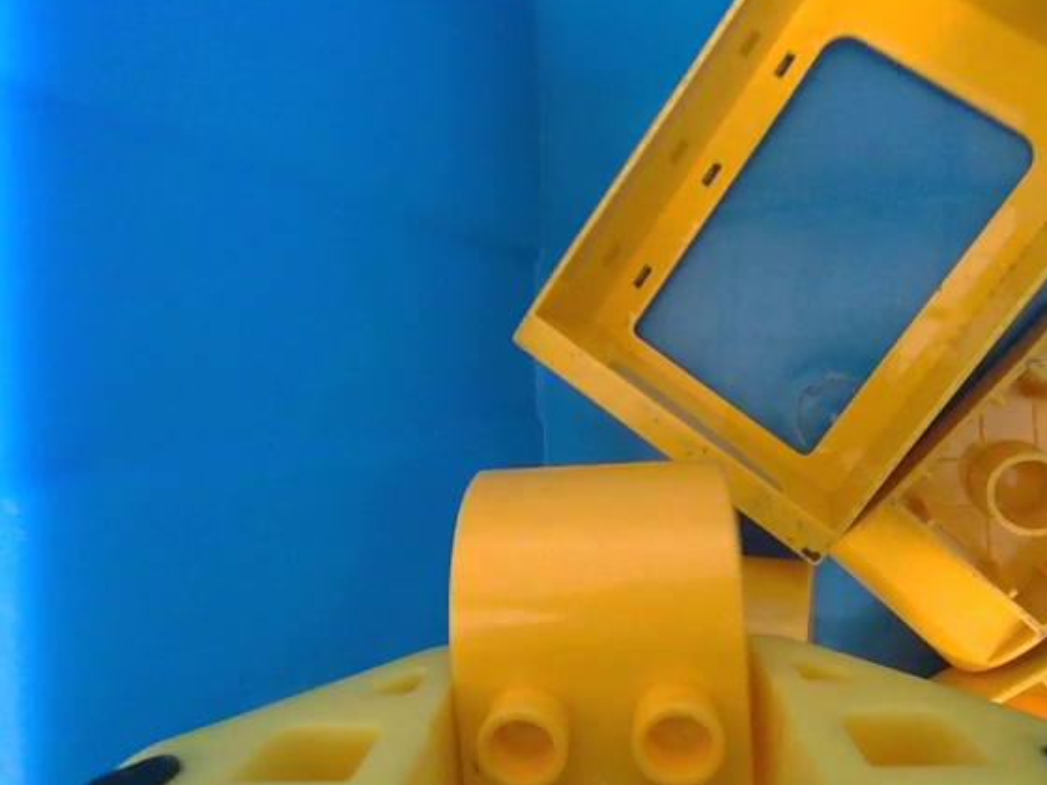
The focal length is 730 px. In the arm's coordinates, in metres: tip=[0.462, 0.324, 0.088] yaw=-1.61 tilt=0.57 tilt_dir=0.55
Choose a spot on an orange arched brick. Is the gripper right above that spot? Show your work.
Orange arched brick: pixel (589, 585)
Going straight down, the gripper lands at: (609, 675)
Offset right in the picture ≈ 0.005 m (measured parallel to the ground, though from here the point appears left of the landing spot)
Offset up in the picture ≈ 0.015 m
Picture right, in the arm's axes = (cos(yaw), sin(yaw)) = (cos(-1.61), sin(-1.61)) = (-0.039, -0.999)
Picture up, in the arm's axes = (-sin(yaw), cos(yaw)) = (0.999, -0.039)
Move = offset right × picture right + offset up × picture up = 0.005 × (-0.039, -0.999) + 0.015 × (0.999, -0.039) = (0.015, -0.006) m
New position = tip + move = (0.462, 0.324) + (0.015, -0.006) = (0.477, 0.318) m
Distance to move = √(0.015² + (-0.006)²) = 0.016 m
Lined up (within 0.02 m)? 0.016 < 0.02, so yes
